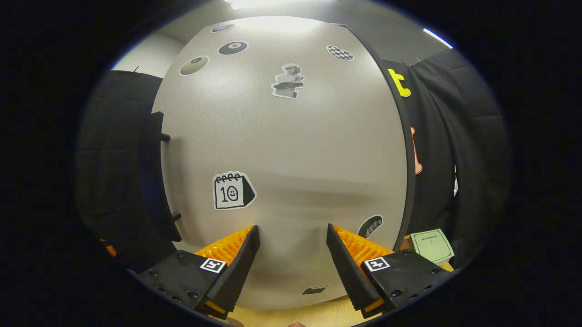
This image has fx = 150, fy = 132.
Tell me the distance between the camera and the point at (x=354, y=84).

14.8 cm

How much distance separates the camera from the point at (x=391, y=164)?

15.8 cm

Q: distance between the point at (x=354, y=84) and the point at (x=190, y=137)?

21.0 cm

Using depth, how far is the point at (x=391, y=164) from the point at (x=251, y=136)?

17.3 cm

